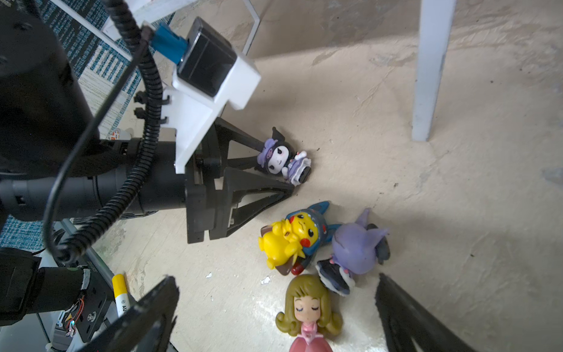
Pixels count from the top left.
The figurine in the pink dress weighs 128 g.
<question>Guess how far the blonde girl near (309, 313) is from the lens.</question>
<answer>Around 15.1 centimeters.</answer>
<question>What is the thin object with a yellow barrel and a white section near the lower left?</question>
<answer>A marker pen</answer>
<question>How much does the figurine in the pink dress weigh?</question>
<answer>128 g</answer>
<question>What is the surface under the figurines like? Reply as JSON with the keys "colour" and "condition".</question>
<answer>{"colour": "beige", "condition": "scuffed and stained"}</answer>
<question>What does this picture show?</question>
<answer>A black robot gripper is closing around a small toy figure, with several other figurines nearby on a pale surface.</answer>
